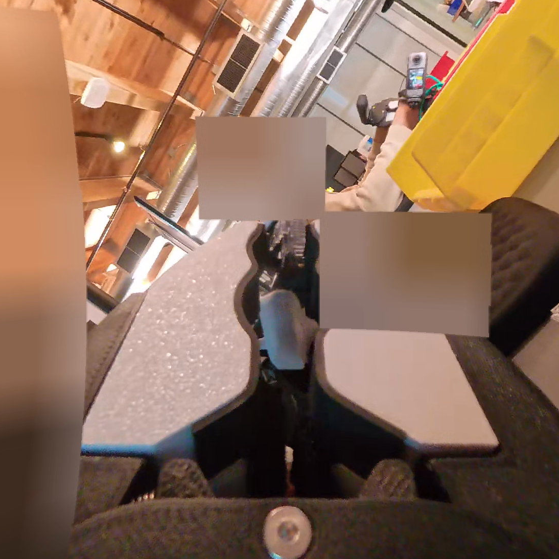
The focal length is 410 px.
The distance between the lens and the spot at (101, 509) is 6 centimetres.
From the camera's viewpoint, the farther of the spot at (146, 440) and the spot at (431, 148) is the spot at (431, 148).
The spot at (130, 438) appears at a camera distance of 7 centimetres.
In this photo, of the spot at (349, 155) and the spot at (450, 374), the more distant one is the spot at (349, 155).
Measured point to point, the spot at (101, 509) and the spot at (349, 155) are 434 centimetres apart.
The straight-line distance between the spot at (449, 399) and the spot at (130, 438) is 5 centimetres.
